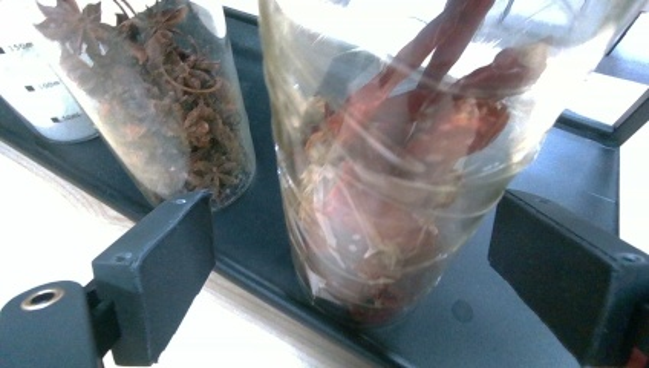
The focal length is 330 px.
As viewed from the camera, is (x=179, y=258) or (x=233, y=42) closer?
(x=179, y=258)

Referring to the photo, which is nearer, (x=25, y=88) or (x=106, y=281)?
(x=106, y=281)

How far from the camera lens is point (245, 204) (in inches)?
7.14

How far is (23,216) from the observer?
0.610 feet

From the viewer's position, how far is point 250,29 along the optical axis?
293 mm

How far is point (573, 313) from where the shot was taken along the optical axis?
0.224ft

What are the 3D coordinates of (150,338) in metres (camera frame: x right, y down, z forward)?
(-0.034, 0.031, 0.066)

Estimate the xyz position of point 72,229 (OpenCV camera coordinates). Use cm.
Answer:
(-13.8, 2.5, 18.2)

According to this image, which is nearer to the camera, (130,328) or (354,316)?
(130,328)

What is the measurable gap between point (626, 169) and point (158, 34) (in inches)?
11.06

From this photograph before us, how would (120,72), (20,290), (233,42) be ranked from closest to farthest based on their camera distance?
(120,72) → (20,290) → (233,42)

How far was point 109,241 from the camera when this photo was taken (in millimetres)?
178

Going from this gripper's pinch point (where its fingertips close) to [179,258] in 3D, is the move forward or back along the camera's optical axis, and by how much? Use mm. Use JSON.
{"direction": "back", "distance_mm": 34}

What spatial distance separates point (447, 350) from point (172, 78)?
15.8cm

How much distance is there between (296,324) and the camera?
15.4cm

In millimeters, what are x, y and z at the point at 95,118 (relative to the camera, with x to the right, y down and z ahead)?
(-91, -26, 132)

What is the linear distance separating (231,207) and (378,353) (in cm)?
10.2

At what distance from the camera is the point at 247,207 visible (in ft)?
0.59

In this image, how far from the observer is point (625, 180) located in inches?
8.29

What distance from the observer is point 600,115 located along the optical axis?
248 mm

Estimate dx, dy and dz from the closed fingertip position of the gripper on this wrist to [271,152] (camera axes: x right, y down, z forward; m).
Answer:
(-0.041, -0.026, 0.092)

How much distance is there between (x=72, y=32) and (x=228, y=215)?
0.10 m

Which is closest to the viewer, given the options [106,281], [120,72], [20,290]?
[106,281]

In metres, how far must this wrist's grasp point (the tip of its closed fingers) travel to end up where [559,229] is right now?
0.06

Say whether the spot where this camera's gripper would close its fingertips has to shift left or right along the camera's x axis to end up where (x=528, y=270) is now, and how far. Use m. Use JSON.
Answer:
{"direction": "right", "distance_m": 0.042}

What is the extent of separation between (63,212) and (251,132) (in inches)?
4.58

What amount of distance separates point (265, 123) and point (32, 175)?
14.7 centimetres
